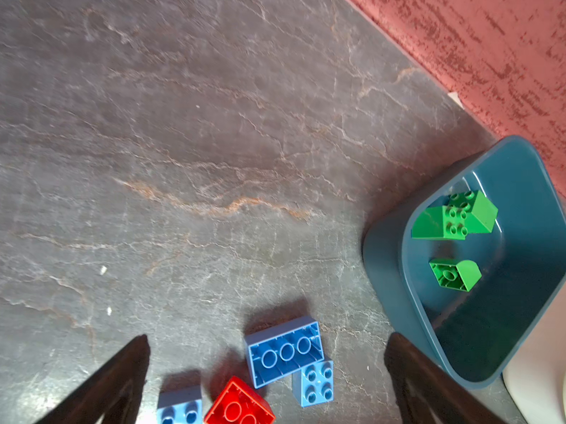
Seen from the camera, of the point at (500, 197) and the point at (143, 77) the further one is the point at (500, 197).
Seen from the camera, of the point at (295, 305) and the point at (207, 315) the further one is the point at (295, 305).
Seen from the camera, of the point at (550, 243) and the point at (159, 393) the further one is the point at (550, 243).
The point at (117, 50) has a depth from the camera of 7.7 inches.
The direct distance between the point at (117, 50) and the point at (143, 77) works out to 1.1 inches.
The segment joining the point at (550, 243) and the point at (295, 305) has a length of 12.6 inches.
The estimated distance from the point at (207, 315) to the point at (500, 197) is 15.2 inches.
